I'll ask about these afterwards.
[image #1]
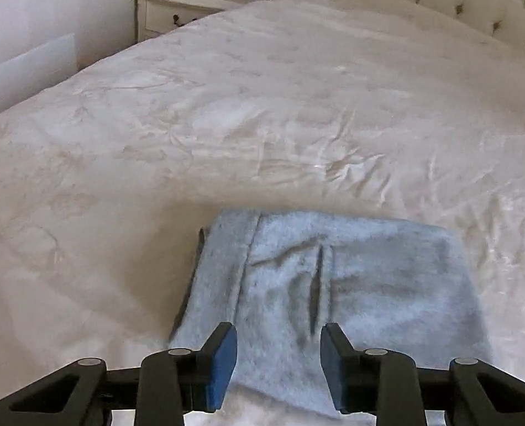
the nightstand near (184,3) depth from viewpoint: 1.41 m.
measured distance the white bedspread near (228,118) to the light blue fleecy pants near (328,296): 0.34 m.
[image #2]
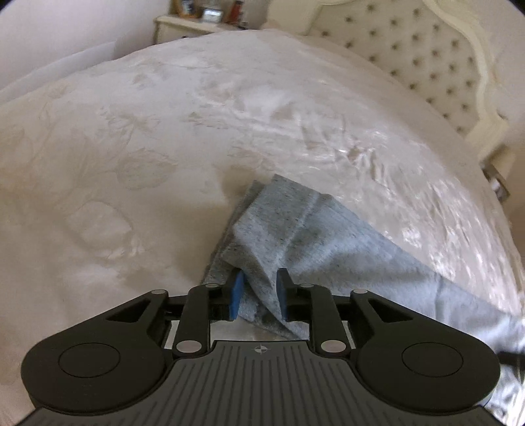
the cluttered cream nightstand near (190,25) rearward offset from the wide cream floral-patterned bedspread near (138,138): 0.74 m.
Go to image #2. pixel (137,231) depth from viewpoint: 0.16 m.
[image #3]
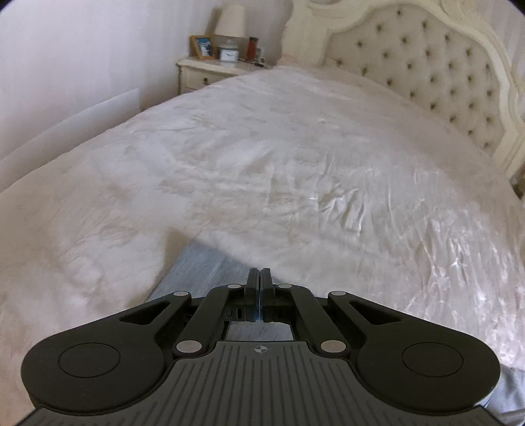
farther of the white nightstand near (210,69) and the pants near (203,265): The white nightstand.
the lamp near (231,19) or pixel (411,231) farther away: The lamp near (231,19).
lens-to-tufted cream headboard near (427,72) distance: 0.94 m.
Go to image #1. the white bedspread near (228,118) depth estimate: 0.59 m.
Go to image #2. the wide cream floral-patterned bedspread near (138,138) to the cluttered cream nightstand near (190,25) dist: 1.25 m.
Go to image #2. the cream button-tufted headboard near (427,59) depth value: 0.95 m.
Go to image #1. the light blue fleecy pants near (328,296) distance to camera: 0.34 m.
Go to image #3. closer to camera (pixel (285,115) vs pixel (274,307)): Pixel (274,307).
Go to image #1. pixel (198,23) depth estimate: 0.88 m.
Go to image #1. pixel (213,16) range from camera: 0.93 m.
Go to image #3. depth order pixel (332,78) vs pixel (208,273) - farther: Pixel (332,78).
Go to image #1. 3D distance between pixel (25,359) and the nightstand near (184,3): 1.47 m.
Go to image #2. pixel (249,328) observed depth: 0.15 m.
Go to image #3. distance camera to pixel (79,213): 0.28 m.
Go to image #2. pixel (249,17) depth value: 1.15 m.
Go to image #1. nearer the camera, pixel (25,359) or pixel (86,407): Pixel (86,407).
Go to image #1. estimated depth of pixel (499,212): 0.54 m.
